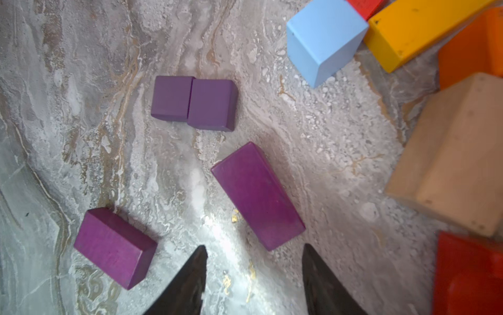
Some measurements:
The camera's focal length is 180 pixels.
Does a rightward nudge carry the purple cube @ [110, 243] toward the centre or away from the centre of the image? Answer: toward the centre
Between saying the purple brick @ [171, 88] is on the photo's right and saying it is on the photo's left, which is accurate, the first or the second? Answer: the second
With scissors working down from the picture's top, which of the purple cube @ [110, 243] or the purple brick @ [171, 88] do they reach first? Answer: the purple brick
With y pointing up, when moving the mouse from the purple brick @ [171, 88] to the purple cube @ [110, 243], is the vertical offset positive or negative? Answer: negative
